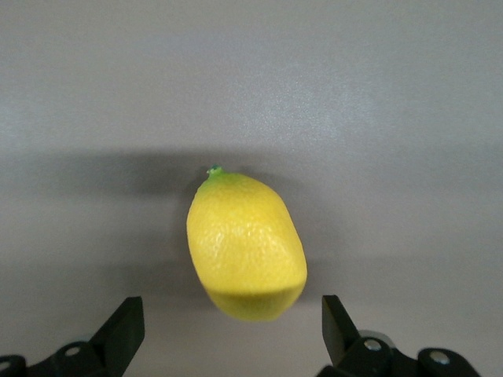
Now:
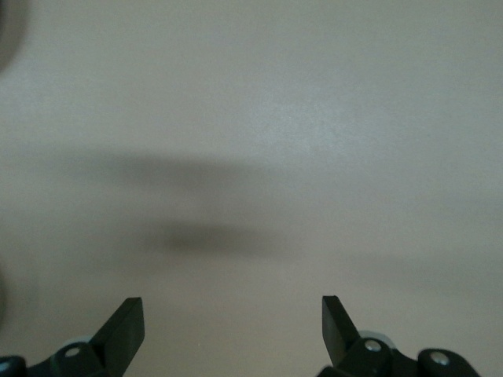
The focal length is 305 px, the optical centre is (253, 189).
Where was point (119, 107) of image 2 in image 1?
[10, 108]
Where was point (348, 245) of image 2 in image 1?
[410, 277]
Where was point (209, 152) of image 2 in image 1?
[169, 161]
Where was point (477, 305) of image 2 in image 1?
out of view
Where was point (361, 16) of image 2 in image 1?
out of view
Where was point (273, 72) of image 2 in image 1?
[255, 12]
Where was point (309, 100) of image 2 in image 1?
[322, 51]
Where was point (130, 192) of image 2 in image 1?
[53, 241]
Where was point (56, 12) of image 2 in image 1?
out of view
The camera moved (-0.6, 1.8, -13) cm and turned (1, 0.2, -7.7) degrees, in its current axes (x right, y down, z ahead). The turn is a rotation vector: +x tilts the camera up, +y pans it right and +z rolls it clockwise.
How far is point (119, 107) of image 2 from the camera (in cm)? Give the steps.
Match in image 1: (10, 108)
Lens distortion: small
Without the rotation = (10, 108) rotated by (-1, -0.2, 7.7) degrees = (22, 82)
Parallax in x = 22 - 119 = -97 px
Pixels from centre = 22 - 253 = -231 px
Depth = (focal length * move right - pixels from centre * move ahead) / parallax = (305 * (-0.6) - (-231) * (-13)) / (-97) = (-183 - 3003) / (-97) = -3186 / (-97) = 32.8 cm
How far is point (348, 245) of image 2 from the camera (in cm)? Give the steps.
Match in image 1: (410, 277)
Lens distortion: small
Without the rotation = (410, 277) rotated by (-1, -0.2, 7.7) degrees = (396, 303)
Parallax in y = 303 - 245 = 58 px
Pixels from centre = 303 - 189 = 114 px
Depth = (focal length * move down - pixels from centre * move ahead) / parallax = (305 * 1.8 - 114 * (-13)) / 58 = (549 - (-1482)) / 58 = 2031 / 58 = 35.0 cm
